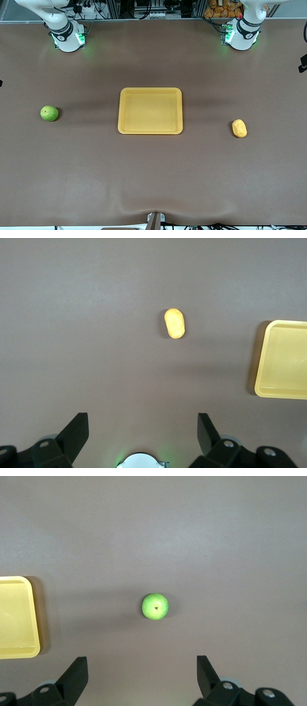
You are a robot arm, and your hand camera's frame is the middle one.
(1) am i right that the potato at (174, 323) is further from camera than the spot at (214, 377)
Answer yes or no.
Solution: No.
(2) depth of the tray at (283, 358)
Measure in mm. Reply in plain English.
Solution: That's 625 millimetres.
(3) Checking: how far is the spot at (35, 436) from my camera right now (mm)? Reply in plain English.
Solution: Close to 716 millimetres.
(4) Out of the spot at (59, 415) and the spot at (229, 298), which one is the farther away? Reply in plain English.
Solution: The spot at (59, 415), by depth.
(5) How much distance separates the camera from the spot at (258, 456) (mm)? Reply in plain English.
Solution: 96 millimetres, roughly.
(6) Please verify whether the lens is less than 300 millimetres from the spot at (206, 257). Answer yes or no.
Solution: No.
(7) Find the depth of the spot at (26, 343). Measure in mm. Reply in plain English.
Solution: Around 634 millimetres.
